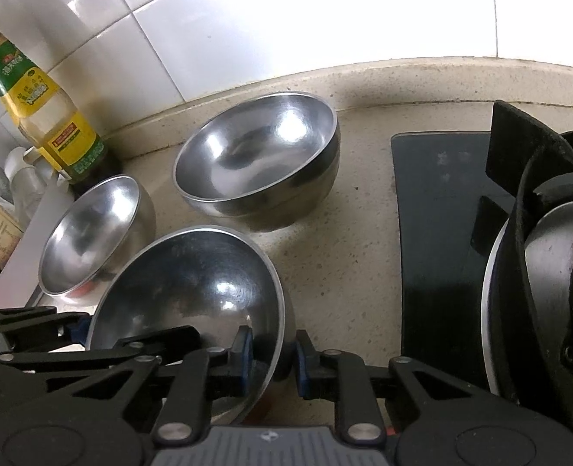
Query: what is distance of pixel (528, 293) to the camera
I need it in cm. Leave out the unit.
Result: 9.0
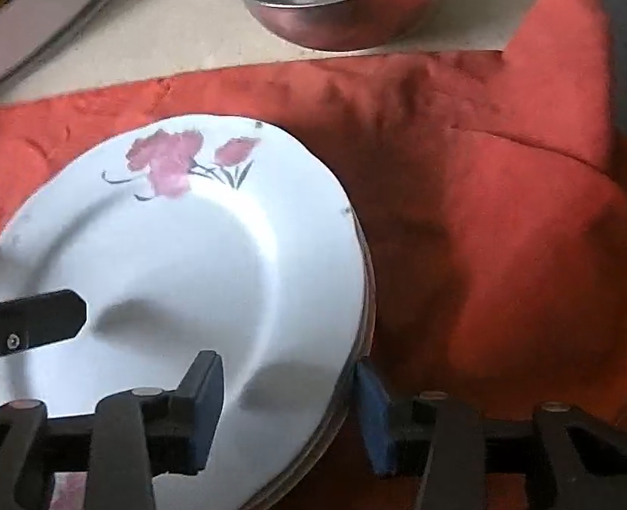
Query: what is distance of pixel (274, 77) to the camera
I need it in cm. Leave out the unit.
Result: 27.2
